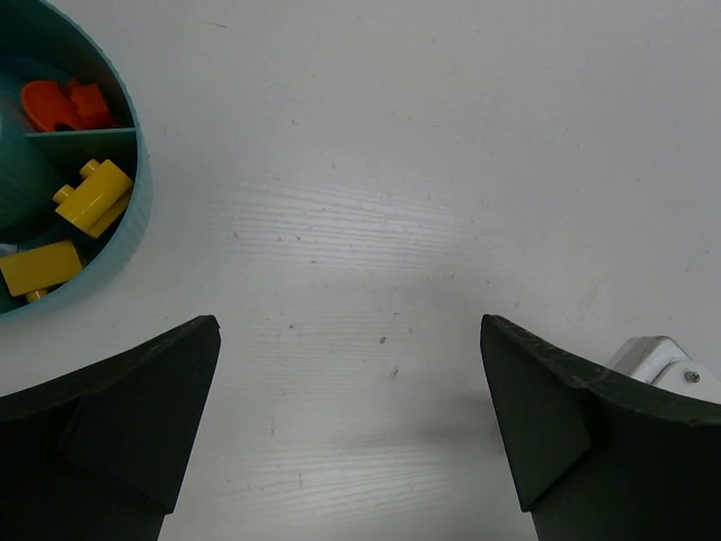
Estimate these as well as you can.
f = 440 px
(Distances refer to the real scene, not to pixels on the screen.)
1. Say how far the spot at <64, 194> is from the spot at <493, 194>.
311 mm
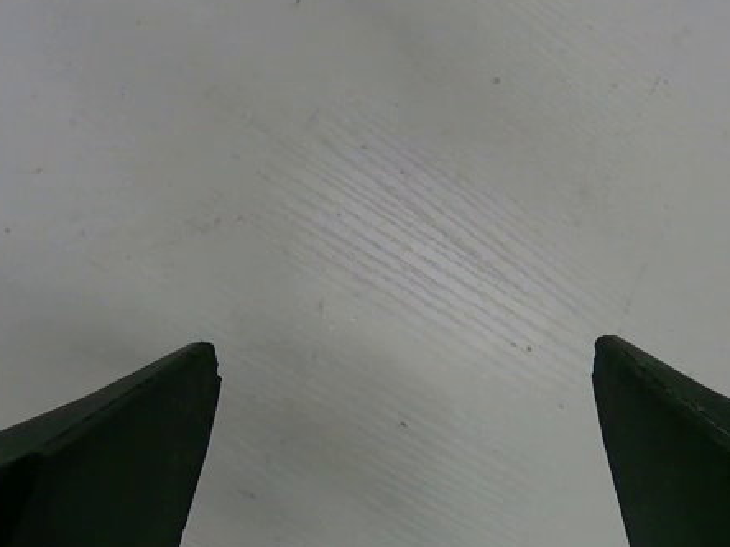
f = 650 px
2. Say how far the spot at <658, 368> is from the spot at <472, 9>.
204 mm
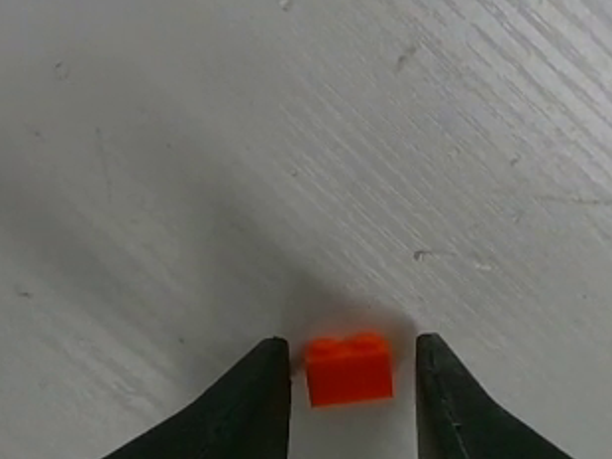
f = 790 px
3. Say how far the spot at <367, 420> is from the spot at <155, 250>.
53 mm
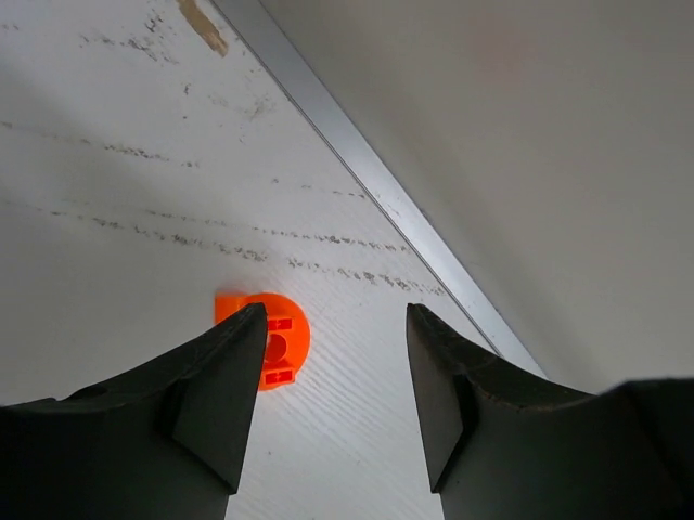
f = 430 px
4. Say how far the spot at <187, 399> is from the spot at <295, 361>.
129 mm
